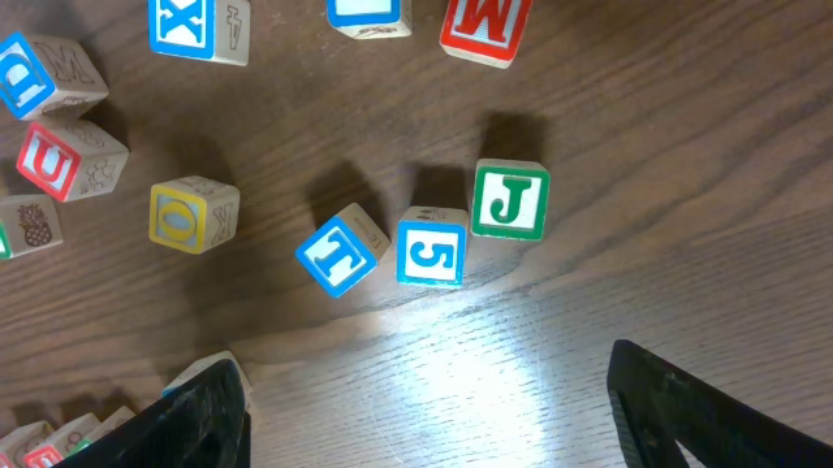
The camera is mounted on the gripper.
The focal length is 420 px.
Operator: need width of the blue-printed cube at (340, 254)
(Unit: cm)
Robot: 3.9
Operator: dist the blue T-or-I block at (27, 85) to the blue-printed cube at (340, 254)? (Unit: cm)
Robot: 16.9
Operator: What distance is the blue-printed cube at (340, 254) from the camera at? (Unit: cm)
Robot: 19.5
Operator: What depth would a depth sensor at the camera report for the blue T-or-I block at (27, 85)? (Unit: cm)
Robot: 19.8
